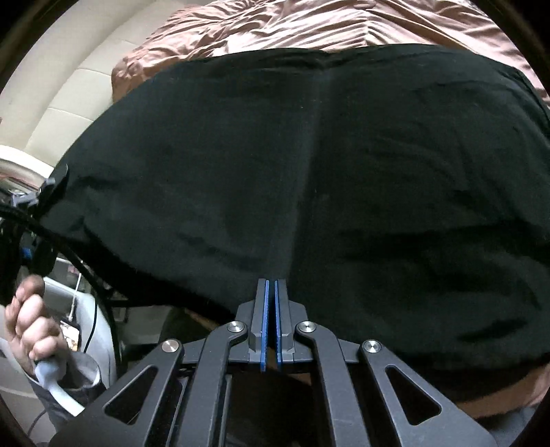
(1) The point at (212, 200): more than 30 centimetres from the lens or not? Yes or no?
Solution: No
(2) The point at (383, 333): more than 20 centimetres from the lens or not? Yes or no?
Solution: No
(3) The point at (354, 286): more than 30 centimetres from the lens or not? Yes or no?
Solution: No
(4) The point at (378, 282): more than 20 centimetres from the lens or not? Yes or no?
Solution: No
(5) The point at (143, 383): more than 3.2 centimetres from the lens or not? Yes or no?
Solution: Yes
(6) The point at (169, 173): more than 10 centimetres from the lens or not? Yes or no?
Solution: Yes
